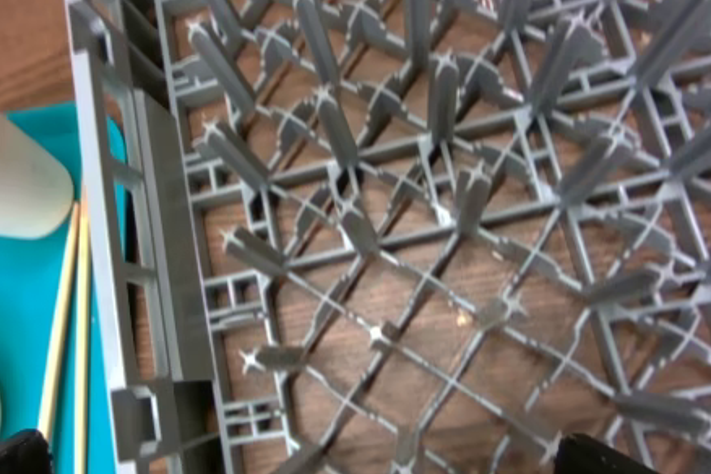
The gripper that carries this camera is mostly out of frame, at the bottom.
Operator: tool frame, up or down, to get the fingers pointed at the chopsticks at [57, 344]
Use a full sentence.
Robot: In the end effector's frame, the vertical direction toward the chopsticks at [57, 344] is down.
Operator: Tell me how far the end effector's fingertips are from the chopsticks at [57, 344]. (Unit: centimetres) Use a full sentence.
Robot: From the end effector fingertips to the chopsticks at [57, 344] it is 27.7 centimetres.
